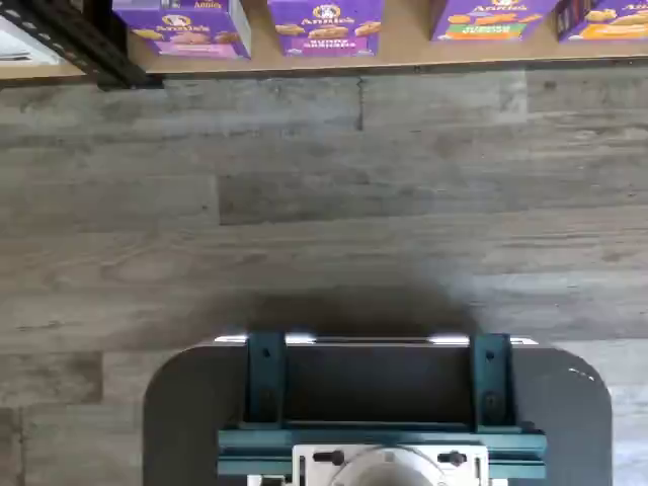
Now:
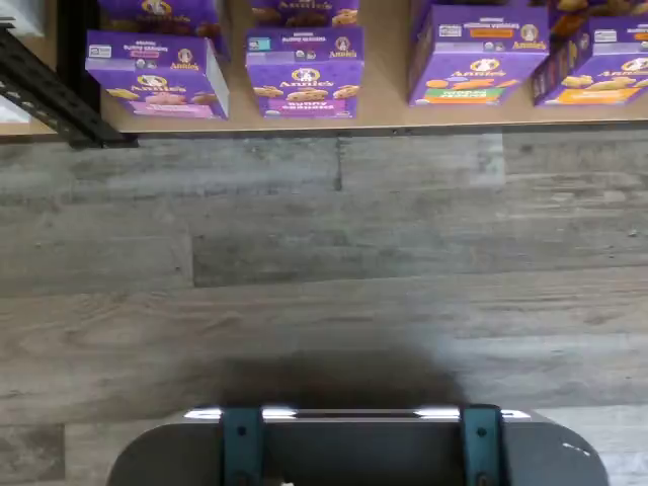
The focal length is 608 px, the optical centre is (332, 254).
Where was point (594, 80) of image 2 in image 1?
[618, 14]
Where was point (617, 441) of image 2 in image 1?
[628, 374]
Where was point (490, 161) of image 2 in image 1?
[513, 99]
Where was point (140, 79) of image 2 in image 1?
[165, 19]
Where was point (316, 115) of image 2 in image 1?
[338, 54]
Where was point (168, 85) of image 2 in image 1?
[192, 24]
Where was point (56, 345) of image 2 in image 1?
[92, 279]
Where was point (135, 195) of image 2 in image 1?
[162, 136]
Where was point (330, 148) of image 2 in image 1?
[352, 87]
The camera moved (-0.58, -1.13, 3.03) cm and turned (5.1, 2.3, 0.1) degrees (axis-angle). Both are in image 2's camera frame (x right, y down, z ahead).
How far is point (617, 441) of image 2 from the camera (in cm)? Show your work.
Match in image 1: (628, 374)
Lens distortion: small
Corrected for the turn = (628, 374) rotated by (-5.1, -2.3, -0.1) degrees = (605, 428)
Parallax in y = 428 - 441 = -13 px
Pixels from centre = 428 - 254 = 174 px
Depth = (focal length * move down - pixels from centre * move ahead) / parallax = (608 * (-1.13) - 174 * 3.03) / (-13) = (-687.04 - 527.22) / (-13) = -1214.26 / (-13) = 93.4 cm
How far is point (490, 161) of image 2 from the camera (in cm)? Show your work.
Match in image 1: (513, 99)
Lens distortion: small
Corrected for the turn = (513, 99) rotated by (-5.1, -2.3, -0.1) degrees = (483, 157)
Parallax in x = 483 - 490 = -7 px, too small to triangulate
Estimated depth ≈ 98.5 cm
